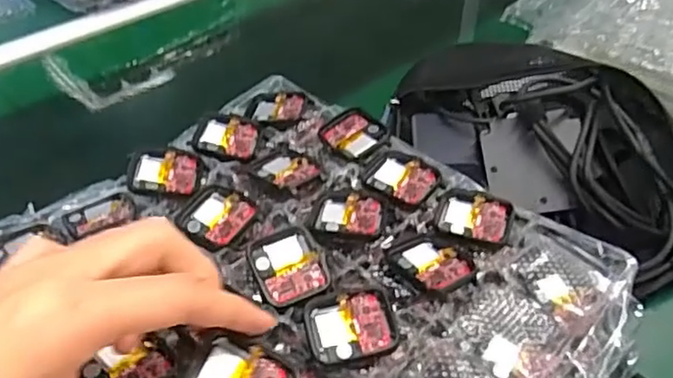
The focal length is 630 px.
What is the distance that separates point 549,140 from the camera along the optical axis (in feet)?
1.465

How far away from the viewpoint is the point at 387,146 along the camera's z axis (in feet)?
1.333

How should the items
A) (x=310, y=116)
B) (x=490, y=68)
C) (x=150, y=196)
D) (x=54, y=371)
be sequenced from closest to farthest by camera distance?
(x=54, y=371) < (x=150, y=196) < (x=310, y=116) < (x=490, y=68)

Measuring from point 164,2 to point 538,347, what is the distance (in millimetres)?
731

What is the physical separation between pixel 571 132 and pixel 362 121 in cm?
16.4

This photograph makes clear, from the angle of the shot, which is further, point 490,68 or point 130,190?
point 490,68

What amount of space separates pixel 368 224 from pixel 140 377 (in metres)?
0.145

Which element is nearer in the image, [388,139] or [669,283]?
[388,139]

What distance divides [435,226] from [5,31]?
64.6 centimetres

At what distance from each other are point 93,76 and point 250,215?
580mm

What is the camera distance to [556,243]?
1.178 ft

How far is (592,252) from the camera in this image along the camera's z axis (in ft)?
1.129

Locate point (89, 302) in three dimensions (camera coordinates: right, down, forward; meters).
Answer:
(-0.077, 0.035, 0.196)

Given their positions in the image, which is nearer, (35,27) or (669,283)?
(669,283)

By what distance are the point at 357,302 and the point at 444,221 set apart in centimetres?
8.0

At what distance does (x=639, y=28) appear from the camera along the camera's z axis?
0.613 meters

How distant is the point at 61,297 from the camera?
0.191 meters

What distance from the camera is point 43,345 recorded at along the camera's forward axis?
18.7cm

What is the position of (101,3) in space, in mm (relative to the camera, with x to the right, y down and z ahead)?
(-301, -237, 801)

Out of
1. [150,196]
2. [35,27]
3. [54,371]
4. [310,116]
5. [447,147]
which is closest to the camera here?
[54,371]

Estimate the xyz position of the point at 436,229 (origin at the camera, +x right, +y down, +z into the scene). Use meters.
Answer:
(0.058, 0.023, 0.360)

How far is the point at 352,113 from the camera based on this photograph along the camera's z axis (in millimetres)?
432

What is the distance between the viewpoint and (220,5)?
0.950 metres
